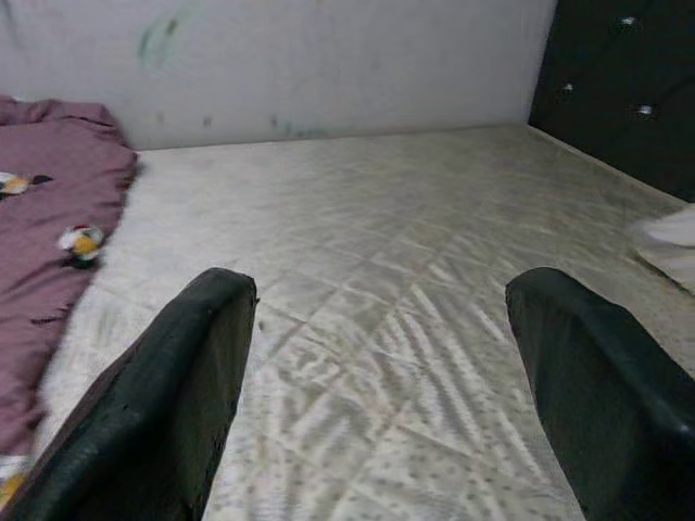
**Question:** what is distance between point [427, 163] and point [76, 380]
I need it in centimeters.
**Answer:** 90.4 centimeters

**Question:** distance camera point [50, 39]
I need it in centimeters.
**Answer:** 103.2 centimeters

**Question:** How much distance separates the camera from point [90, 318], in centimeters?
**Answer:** 64.1 centimeters

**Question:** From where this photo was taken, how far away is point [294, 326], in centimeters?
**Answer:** 63.2 centimeters

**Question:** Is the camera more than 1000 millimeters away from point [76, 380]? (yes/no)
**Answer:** no

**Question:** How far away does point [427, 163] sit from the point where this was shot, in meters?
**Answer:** 1.153 meters

